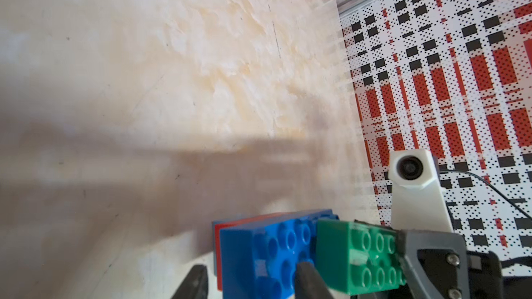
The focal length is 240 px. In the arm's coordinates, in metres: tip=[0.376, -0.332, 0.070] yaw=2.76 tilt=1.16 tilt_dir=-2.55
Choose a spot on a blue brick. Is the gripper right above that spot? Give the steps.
Blue brick: pixel (277, 242)
Spot straight below the gripper: (249, 275)
Error right in the image ~ 0.016 m
Error up in the image ~ 0.011 m
Image right, in the arm's axes = (cos(yaw), sin(yaw)) = (cos(2.76), sin(2.76)) = (-0.928, 0.372)
Image up, in the arm's axes = (-sin(yaw), cos(yaw)) = (-0.372, -0.928)
Move = error right * image right + error up * image up = 0.016 * (-0.928, 0.372) + 0.011 * (-0.372, -0.928) = (-0.019, -0.004) m
Target = tip + move = (0.376, -0.332) + (-0.019, -0.004) = (0.357, -0.336) m
Length of the move = sqrt((-0.019)**2 + (-0.004)**2) = 0.019 m
Lined up (within 0.02 m)? 0.019 < 0.02, so yes
